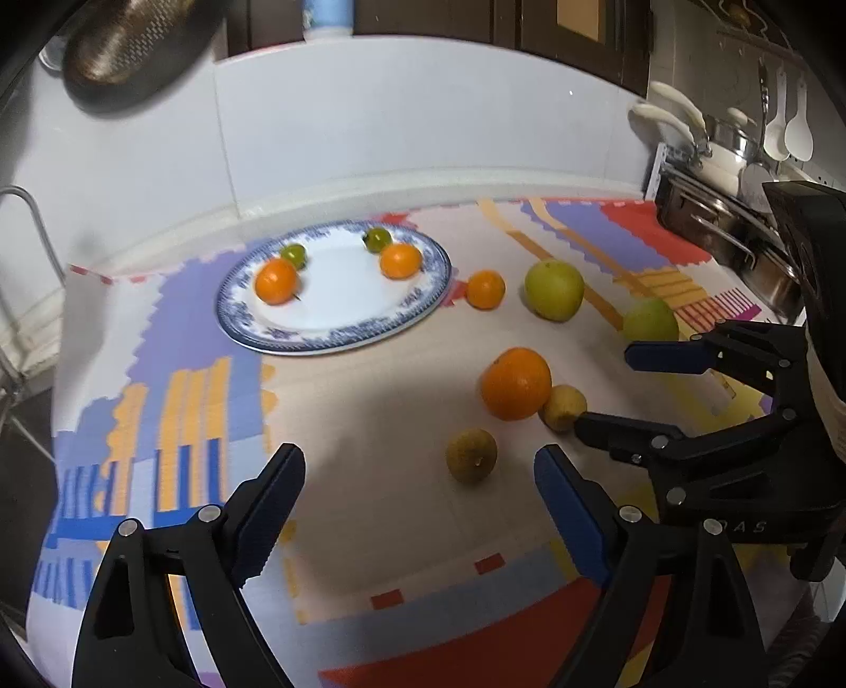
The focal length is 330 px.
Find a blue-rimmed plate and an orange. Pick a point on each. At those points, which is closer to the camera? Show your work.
Blue-rimmed plate: pixel (348, 304), depth: about 25.8 cm
Orange: pixel (515, 388), depth: about 16.3 cm
Depths: 16.3 < 25.8
Closer: orange
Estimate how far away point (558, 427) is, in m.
0.17
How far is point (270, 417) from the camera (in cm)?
18.4
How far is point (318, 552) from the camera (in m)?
0.13
